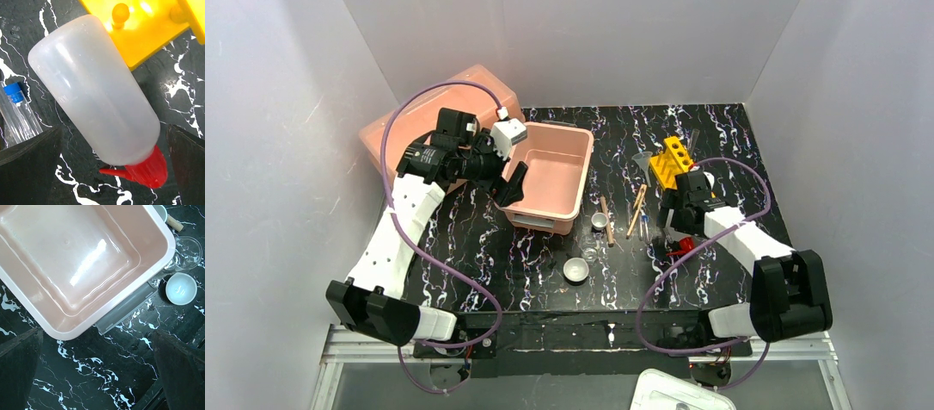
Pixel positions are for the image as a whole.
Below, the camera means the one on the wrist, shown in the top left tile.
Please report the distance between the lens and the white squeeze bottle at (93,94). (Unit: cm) 11.4cm
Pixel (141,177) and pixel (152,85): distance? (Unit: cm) 8.2cm
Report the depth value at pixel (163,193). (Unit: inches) 8.2in
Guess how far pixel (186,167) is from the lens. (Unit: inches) 4.0in
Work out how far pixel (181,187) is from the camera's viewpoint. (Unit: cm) 11.2cm
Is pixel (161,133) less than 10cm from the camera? no
